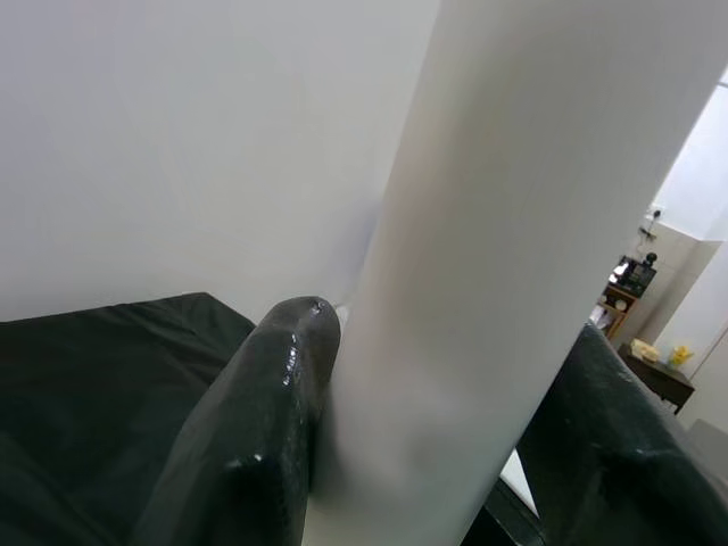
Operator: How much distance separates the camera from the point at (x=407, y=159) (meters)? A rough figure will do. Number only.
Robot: 0.06
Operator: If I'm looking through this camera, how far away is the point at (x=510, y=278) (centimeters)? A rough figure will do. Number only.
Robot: 6
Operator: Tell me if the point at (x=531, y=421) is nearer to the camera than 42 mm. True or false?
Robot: False.
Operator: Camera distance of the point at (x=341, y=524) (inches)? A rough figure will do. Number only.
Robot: 3
